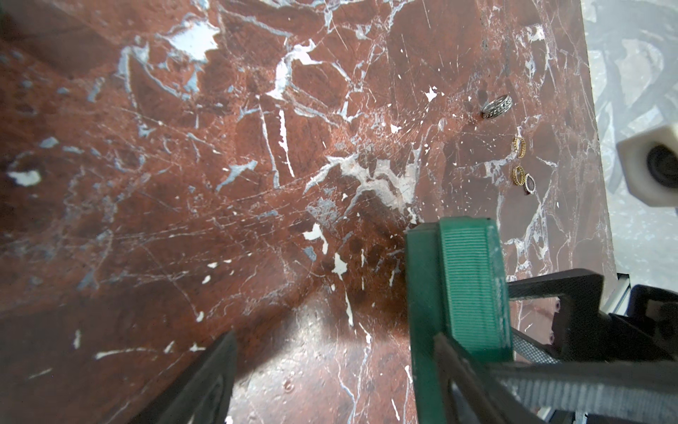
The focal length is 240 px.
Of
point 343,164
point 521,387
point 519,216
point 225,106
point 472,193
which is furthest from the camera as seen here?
point 519,216

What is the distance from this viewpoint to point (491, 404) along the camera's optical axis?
0.061 meters

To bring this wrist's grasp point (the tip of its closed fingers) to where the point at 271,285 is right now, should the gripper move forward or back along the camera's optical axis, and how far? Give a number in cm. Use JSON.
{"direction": "forward", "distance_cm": 2.3}

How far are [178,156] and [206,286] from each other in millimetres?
53

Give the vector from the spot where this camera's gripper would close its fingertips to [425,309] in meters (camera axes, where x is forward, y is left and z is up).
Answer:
(0.004, -0.037, 0.012)

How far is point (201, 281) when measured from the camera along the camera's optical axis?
4.07 inches

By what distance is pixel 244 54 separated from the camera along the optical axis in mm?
117

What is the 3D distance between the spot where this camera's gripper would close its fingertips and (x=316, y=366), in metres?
0.045

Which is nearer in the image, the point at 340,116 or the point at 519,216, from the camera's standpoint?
the point at 340,116

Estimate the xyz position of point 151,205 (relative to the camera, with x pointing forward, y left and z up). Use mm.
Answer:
(96, 75, 2)

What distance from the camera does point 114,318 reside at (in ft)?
0.292

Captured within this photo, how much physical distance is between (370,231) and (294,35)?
11.3 cm

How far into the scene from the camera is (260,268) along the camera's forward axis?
0.381ft

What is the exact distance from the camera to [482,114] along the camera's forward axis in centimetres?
22.0

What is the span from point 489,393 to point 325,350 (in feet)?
0.284

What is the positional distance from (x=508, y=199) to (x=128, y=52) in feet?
0.967

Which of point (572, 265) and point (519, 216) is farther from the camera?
point (572, 265)

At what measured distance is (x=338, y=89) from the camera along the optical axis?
0.142 m

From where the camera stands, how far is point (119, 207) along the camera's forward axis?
91 millimetres

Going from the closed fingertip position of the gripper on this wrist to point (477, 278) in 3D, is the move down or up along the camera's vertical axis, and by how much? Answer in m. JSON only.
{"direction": "up", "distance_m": 0.027}

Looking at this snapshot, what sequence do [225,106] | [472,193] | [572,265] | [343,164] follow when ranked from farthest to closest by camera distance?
[572,265]
[472,193]
[343,164]
[225,106]

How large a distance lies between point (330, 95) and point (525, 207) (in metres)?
0.242

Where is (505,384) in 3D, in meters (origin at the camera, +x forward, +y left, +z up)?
(0.078, -0.055, -0.054)

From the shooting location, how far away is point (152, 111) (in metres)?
0.097

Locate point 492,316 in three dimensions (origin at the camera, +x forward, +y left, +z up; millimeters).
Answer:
(88, -57, -36)

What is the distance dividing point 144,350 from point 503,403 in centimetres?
12.3

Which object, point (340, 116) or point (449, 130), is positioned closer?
point (340, 116)
